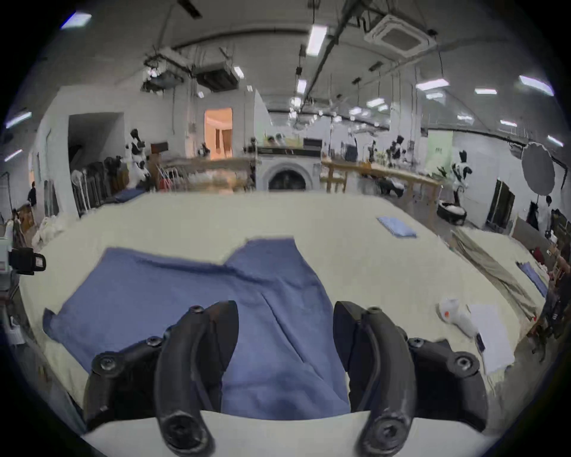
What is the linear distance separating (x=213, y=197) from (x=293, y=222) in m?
0.547

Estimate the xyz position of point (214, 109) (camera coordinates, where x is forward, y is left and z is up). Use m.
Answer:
(4.973, 2.655, 4.491)

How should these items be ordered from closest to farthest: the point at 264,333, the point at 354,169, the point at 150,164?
the point at 264,333, the point at 354,169, the point at 150,164

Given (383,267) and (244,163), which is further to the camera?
(244,163)

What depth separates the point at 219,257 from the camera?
1.422 ft

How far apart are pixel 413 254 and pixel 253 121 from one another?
6519 mm

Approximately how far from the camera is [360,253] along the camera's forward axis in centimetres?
47.6

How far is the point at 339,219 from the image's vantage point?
0.687m

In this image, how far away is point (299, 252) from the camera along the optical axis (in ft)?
1.414

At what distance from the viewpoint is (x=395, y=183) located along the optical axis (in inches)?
141.45

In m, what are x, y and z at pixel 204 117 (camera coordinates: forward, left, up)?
(5.089, 3.081, 4.218)

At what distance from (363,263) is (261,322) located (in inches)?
12.27

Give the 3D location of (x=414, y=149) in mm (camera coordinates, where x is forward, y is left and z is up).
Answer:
(4722, -4894, 2980)

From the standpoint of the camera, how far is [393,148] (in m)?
3.526

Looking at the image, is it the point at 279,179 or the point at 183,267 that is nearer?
the point at 183,267

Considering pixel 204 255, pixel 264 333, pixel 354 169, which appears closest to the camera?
pixel 264 333

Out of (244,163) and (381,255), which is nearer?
(381,255)

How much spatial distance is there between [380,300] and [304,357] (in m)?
0.210

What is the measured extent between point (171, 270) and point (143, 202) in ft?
2.576

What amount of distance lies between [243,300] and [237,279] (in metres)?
0.059

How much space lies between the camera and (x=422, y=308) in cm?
27.4

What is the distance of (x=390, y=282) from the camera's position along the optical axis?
1.180 feet

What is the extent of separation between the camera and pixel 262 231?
57.5 centimetres
